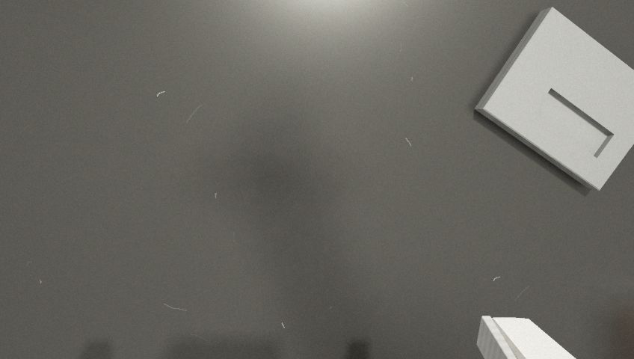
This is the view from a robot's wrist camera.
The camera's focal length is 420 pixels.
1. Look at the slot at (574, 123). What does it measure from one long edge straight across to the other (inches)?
0.5 inches.
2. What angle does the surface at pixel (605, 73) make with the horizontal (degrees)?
0°.
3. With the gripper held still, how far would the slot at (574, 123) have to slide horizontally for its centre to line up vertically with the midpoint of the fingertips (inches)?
5.6 inches.
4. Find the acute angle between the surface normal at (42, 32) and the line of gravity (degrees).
0°.
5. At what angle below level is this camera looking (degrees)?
79°.
